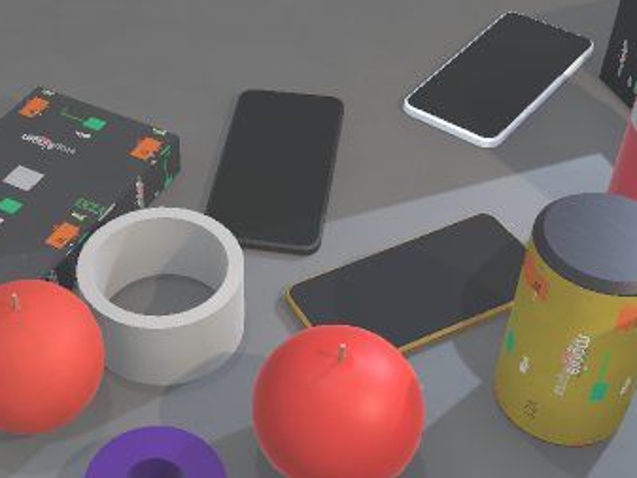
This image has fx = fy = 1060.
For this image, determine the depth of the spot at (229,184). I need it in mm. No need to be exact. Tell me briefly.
The spot at (229,184) has a depth from the camera of 692 millimeters.
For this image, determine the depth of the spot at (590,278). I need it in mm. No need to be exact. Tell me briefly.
The spot at (590,278) has a depth from the camera of 490 millimeters.
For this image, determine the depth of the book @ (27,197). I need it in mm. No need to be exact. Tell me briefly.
The book @ (27,197) has a depth from the camera of 643 millimeters.
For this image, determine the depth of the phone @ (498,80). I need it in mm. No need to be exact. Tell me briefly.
The phone @ (498,80) has a depth from the camera of 784 millimeters.
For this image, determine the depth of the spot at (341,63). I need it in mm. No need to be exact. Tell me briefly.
The spot at (341,63) has a depth from the camera of 807 millimeters.
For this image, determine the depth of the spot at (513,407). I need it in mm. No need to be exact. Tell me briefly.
The spot at (513,407) has a depth from the camera of 570 millimeters.
